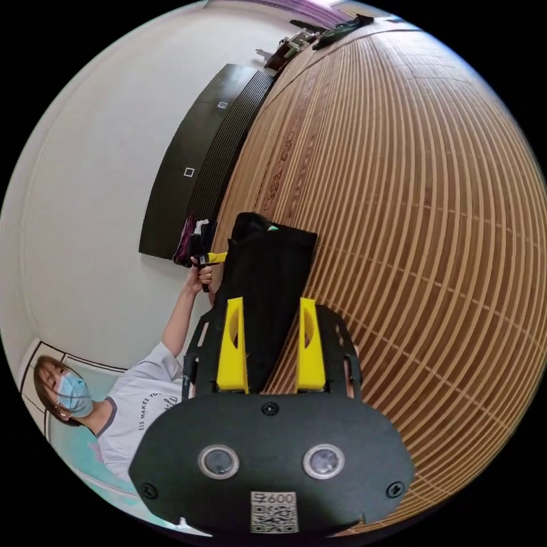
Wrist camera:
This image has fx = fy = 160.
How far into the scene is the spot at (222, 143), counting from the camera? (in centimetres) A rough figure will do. 111 centimetres
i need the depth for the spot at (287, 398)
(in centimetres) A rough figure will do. 5 centimetres
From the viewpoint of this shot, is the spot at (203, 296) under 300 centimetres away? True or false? true
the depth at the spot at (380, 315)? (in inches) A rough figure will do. 5 inches
